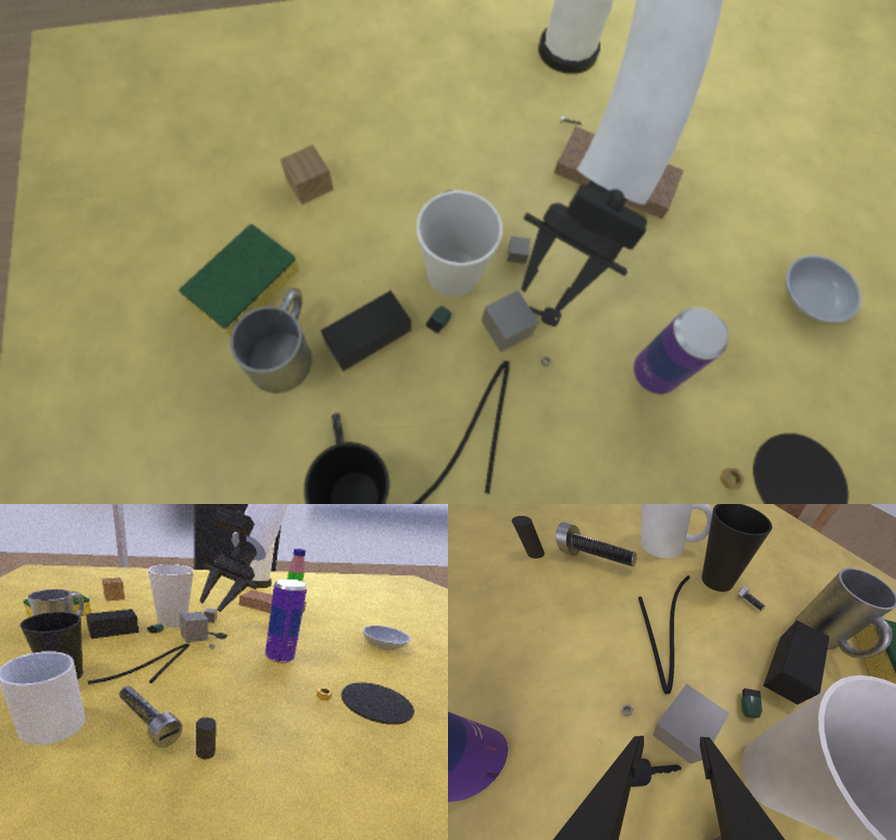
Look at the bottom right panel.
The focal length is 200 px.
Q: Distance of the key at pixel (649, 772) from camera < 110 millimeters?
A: nope
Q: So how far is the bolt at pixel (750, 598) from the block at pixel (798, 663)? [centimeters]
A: approximately 13.0 centimeters
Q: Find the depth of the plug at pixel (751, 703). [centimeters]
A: approximately 20.8 centimeters
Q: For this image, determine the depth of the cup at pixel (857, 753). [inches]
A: approximately 6.0 inches
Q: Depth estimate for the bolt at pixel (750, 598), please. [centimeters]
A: approximately 29.7 centimeters
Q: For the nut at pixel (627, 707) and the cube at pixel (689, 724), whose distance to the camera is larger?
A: the nut
